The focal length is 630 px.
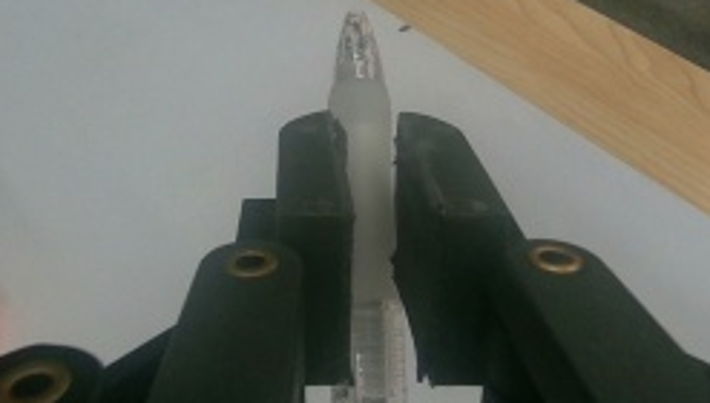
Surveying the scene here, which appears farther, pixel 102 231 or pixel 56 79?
pixel 56 79

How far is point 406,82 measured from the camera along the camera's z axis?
311 mm

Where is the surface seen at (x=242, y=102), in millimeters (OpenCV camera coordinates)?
(-55, -49, 304)

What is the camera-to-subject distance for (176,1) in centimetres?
34.7

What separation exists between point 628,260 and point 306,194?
210 millimetres

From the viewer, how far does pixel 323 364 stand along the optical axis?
8.2 cm

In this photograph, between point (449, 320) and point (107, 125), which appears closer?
point (449, 320)

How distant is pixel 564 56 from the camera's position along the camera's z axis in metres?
0.348

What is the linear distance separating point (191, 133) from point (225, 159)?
0.080 ft

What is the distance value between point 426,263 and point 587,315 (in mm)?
23

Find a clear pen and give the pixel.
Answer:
(369,185)

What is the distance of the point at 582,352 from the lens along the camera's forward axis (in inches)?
2.40

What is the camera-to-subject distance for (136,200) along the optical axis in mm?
274

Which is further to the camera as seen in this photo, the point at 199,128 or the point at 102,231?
the point at 199,128

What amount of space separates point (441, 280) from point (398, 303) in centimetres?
1.5

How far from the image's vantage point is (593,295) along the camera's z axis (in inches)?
2.74

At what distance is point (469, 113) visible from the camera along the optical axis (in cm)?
29.9

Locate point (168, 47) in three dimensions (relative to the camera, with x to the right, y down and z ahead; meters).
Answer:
(-0.100, -0.082, 0.326)
